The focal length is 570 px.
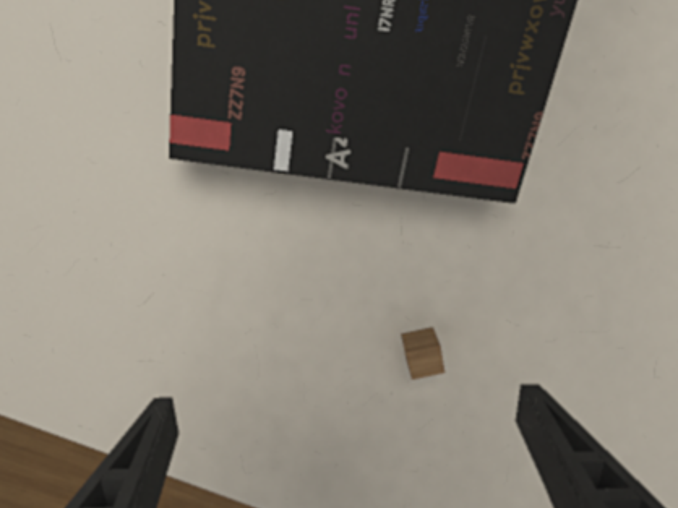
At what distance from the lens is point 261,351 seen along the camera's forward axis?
0.362 meters

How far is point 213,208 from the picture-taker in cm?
32.0

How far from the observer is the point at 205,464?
40.0cm

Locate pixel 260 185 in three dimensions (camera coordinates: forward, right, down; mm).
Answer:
(316, -44, -38)

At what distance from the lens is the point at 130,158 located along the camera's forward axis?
0.304 meters

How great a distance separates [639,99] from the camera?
31.0 centimetres

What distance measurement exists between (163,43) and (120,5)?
2.5 cm

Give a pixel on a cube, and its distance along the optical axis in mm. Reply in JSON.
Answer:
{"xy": [422, 353], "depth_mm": 345}

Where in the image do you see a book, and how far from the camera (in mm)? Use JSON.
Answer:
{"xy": [362, 36], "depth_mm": 253}

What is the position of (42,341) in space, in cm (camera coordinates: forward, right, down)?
(34.9, -18.2, 5.4)

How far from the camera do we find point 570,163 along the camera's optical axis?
0.322m

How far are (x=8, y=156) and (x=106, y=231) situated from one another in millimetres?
62

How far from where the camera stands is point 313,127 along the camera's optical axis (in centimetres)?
26.8

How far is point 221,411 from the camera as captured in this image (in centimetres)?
38.1

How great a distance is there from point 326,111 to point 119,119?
112mm
